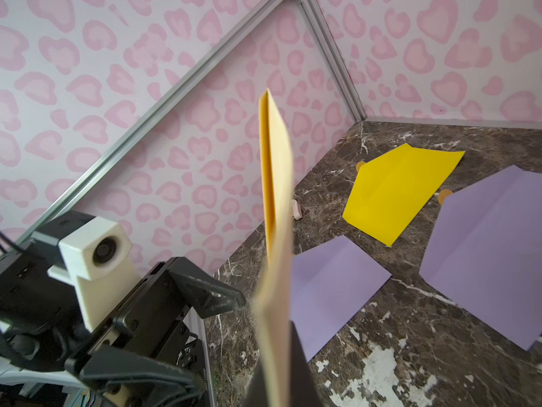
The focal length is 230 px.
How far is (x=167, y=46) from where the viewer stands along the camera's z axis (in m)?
0.54

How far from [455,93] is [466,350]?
449mm

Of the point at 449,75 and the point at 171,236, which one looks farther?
the point at 171,236

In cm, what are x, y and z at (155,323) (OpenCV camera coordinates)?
(-9.7, 9.4, 19.4)

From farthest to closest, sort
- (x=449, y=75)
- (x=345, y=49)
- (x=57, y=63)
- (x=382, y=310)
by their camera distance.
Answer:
(x=345, y=49)
(x=57, y=63)
(x=449, y=75)
(x=382, y=310)

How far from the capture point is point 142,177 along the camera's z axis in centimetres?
60.8

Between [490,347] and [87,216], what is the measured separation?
409 millimetres

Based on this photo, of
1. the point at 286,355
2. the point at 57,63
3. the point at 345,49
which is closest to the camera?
the point at 286,355

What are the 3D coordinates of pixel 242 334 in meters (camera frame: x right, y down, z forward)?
(-0.060, 0.260, 0.487)

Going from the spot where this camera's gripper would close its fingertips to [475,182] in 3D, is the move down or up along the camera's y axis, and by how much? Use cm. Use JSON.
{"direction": "up", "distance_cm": 8.4}

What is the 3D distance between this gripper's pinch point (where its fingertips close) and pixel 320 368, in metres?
0.32

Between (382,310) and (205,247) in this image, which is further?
(205,247)

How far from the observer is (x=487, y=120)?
433 mm

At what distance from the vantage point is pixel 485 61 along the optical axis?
380 millimetres

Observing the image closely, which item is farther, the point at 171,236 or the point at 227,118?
the point at 171,236

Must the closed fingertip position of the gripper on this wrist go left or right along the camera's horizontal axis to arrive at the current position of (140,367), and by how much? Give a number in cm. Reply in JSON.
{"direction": "left", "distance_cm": 8.6}

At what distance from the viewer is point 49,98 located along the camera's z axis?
19.69 inches

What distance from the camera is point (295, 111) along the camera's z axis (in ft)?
2.24

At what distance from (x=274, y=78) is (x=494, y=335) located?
0.65 meters

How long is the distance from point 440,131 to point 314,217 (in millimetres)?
327

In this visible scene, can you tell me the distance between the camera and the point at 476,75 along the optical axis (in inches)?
15.94

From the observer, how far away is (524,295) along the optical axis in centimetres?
25.2

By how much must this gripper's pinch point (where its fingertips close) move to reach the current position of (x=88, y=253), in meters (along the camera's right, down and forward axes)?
(-0.119, -0.021, 0.054)

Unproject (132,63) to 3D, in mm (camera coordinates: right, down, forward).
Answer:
(-312, -295, 528)

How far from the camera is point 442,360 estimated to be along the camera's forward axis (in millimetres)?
264

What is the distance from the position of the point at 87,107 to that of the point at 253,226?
0.51 meters

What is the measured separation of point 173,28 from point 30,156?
0.41 meters
